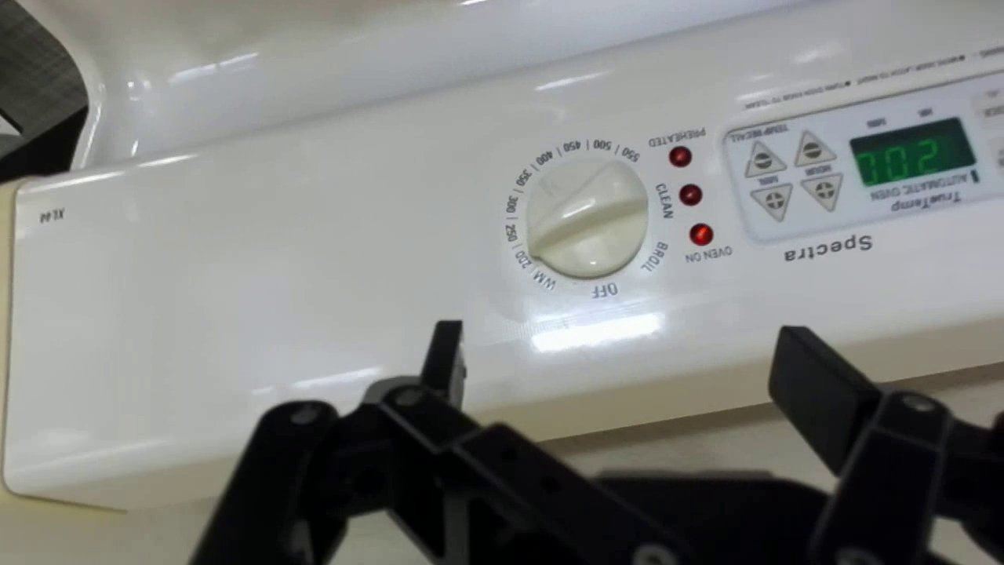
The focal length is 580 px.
Give the knob's coordinates in the camera frame, in mm, with axes x right, y down, z forward.
(34, -33, 244)
Compute the position of the green-lit display relative to the camera in mm. Axis convention: x right, y down, z forward.
(174, -56, 241)
